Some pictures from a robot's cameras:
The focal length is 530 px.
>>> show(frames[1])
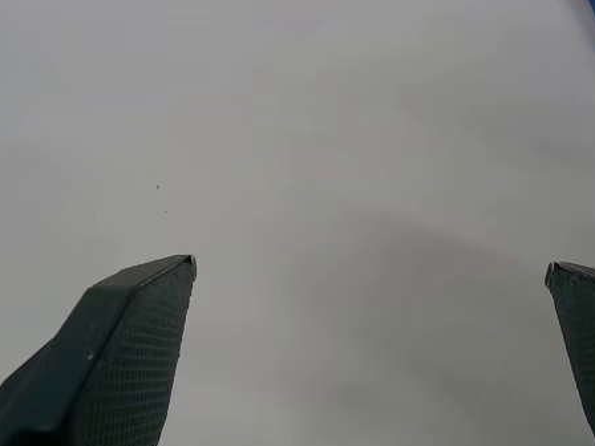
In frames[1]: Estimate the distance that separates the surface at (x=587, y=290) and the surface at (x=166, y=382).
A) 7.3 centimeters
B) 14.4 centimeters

A

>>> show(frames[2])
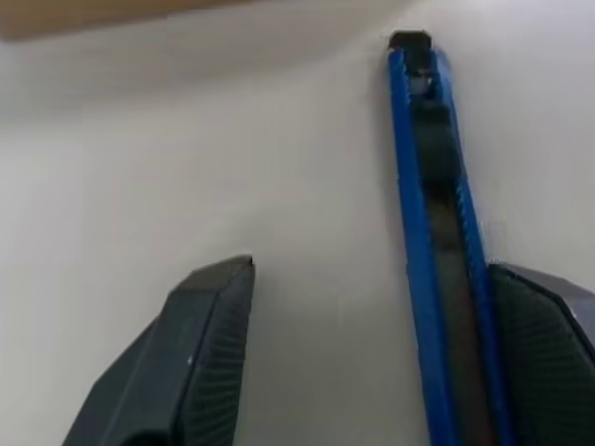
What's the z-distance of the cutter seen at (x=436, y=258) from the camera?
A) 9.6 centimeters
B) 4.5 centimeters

A

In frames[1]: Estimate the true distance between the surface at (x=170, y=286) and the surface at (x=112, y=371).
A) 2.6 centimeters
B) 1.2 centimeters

A

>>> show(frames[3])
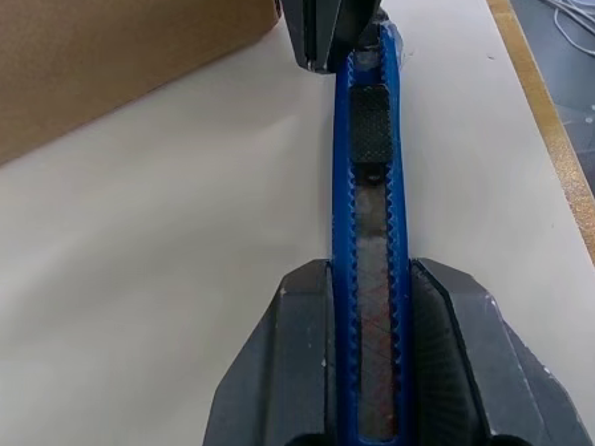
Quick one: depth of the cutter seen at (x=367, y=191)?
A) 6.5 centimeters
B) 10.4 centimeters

B

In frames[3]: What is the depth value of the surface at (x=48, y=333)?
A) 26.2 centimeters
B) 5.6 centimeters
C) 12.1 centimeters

C

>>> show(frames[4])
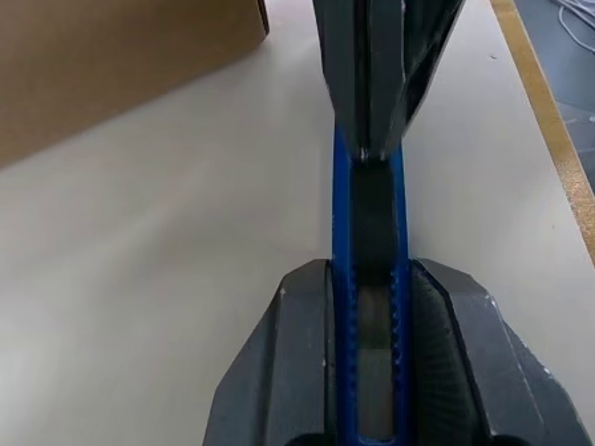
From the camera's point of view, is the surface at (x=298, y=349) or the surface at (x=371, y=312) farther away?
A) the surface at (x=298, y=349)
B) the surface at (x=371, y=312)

B

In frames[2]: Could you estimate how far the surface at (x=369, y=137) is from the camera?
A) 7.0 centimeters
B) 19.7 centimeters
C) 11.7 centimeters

C

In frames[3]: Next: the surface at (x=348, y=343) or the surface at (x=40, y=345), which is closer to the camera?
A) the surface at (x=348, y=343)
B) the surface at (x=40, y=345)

A

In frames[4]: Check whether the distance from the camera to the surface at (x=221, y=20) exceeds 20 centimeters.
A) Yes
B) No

B

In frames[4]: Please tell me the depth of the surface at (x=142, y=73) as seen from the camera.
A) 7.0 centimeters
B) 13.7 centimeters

B

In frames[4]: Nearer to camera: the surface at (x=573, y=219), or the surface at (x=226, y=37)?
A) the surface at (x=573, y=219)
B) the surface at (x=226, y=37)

A

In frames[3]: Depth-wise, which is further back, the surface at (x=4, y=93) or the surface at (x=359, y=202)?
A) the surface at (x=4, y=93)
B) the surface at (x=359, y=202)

A

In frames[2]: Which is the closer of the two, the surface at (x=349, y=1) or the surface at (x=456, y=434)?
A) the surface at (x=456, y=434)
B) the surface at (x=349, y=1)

A

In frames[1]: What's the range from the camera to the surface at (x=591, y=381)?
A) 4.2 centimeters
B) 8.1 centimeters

B

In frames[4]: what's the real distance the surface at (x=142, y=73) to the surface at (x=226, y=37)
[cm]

2.3 centimeters

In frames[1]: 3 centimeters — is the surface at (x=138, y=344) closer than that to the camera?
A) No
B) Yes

A

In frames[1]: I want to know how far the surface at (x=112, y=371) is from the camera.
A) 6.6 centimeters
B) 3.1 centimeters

A

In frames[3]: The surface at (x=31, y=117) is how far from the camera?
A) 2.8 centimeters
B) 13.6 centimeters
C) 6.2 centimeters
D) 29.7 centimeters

B

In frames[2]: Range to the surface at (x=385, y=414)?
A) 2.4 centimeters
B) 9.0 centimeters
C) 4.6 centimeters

B

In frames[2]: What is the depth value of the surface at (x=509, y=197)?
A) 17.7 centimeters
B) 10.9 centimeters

B

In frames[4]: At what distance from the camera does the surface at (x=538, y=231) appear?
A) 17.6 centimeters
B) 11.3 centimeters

B

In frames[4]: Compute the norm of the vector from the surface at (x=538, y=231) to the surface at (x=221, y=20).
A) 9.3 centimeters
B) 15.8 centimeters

A

